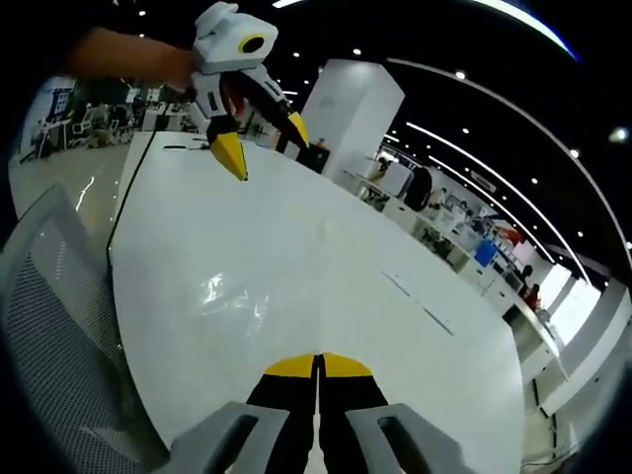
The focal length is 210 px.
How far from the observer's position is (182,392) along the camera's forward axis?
148 millimetres

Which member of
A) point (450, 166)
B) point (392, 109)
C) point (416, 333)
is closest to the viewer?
point (416, 333)

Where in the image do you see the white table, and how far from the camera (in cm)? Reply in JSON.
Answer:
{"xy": [395, 326], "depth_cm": 38.9}

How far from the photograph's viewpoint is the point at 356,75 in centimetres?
208.9

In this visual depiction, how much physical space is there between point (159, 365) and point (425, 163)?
22.001 feet

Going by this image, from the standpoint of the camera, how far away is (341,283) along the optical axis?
1.422ft

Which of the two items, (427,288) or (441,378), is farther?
(427,288)

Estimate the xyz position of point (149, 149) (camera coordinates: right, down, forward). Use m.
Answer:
(-0.731, -0.456, 0.615)

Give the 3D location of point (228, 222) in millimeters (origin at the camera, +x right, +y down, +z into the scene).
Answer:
(-198, -70, 441)

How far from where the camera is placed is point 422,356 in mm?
341

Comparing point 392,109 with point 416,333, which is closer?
point 416,333

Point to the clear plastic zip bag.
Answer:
(234, 293)

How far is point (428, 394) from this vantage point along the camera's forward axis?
0.866ft

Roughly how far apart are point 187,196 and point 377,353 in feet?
1.825

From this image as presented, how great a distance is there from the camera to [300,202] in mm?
730

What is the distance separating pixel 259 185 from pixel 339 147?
217.4 cm

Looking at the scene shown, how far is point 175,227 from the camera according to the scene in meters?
0.344

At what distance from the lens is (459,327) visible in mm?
494

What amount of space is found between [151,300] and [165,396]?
0.131m
